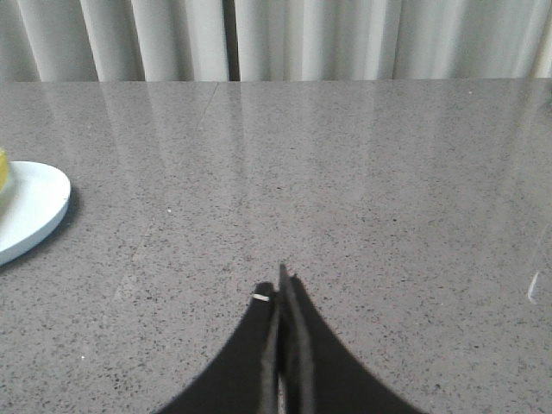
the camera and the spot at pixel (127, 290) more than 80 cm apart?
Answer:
No
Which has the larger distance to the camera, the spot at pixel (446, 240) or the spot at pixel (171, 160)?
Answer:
spot at pixel (171, 160)
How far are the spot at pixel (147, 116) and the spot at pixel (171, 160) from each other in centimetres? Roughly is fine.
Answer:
15
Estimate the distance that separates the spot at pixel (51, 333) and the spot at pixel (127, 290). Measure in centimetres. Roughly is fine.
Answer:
6
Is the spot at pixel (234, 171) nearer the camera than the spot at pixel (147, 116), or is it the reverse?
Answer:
spot at pixel (234, 171)
